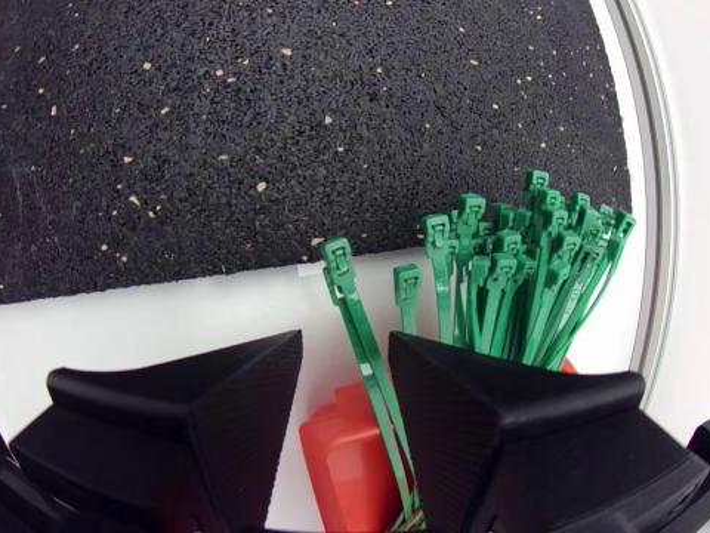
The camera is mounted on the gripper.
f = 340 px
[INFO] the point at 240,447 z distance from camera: 3.0 inches.
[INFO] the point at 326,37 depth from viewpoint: 5.8 inches.
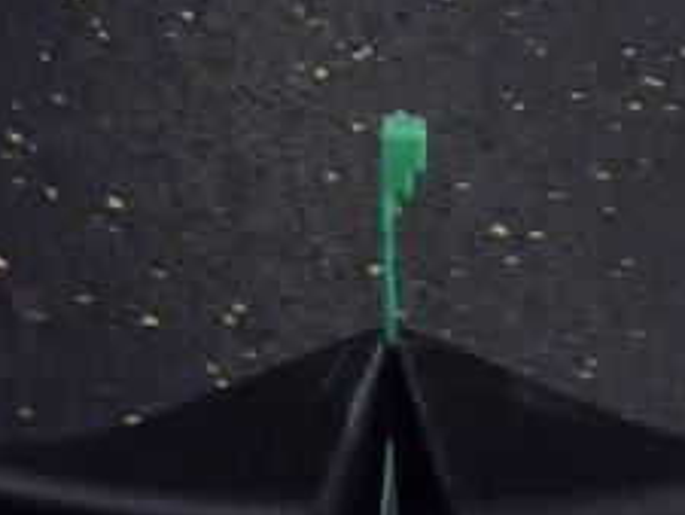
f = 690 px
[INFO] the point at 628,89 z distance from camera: 13.7 inches.
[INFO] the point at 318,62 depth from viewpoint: 12.5 inches.
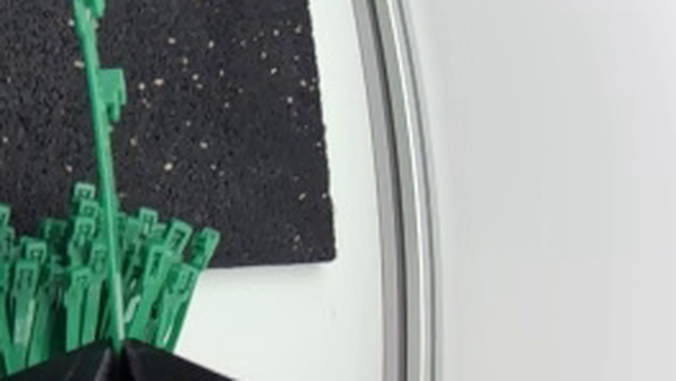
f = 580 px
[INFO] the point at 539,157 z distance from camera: 18.2 inches.
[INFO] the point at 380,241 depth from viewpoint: 19.4 inches.
